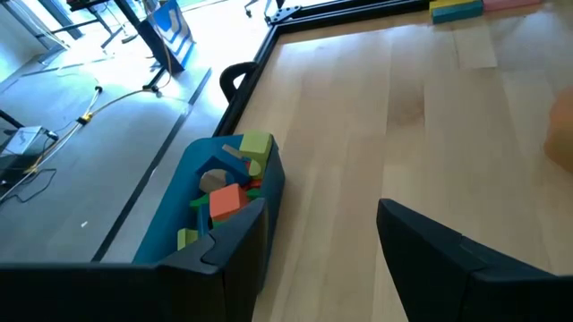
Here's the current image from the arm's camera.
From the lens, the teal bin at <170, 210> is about 0.34 m away.
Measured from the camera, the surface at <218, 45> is 2.86 m away.
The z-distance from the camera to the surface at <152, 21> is 2.49 m.
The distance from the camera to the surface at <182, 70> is 2.76 m.
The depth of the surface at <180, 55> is 2.76 m.
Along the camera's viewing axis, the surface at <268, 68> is 0.57 m out.
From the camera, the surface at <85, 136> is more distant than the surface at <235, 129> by 2.04 m.
